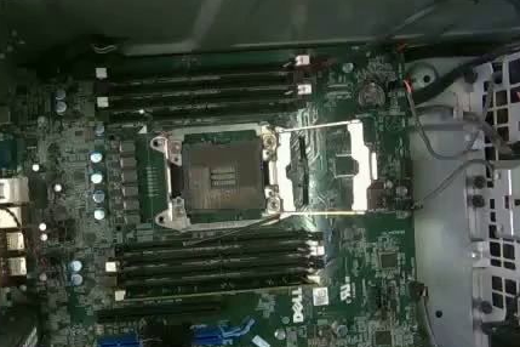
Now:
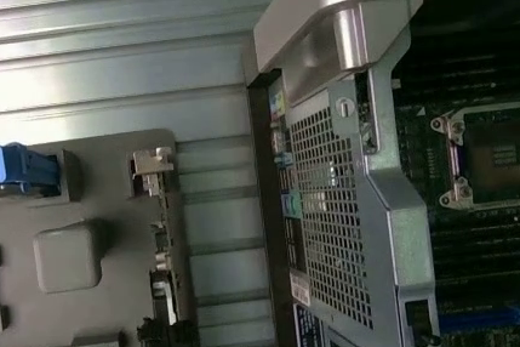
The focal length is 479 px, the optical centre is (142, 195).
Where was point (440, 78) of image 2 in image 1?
[163, 97]
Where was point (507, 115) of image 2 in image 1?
[228, 138]
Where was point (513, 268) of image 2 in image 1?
[226, 289]
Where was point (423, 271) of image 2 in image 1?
out of view
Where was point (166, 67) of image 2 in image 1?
out of view
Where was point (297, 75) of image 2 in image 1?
out of view
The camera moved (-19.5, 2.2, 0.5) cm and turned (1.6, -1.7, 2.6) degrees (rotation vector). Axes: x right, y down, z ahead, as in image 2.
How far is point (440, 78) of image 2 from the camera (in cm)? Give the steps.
In image 1: (163, 97)
Lens distortion: small
Without the rotation = (163, 97) rotated by (-1.6, 1.7, -2.6) degrees = (173, 110)
Shift in x = 173 - 440 = -267 px
Pixels from centre = 173 - 142 = 31 px
Depth = (focal length × move right - pixels from centre × move ahead) / shift = (479 × (-19.5) - 31 × 0.5) / (-267) = (-9340.5 - 15.5) / (-267) = -9356 / (-267) = 35.0 cm
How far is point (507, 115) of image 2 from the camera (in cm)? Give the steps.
In image 1: (228, 138)
Lens distortion: too large to triangulate
Estimated depth ≈ 34.5 cm
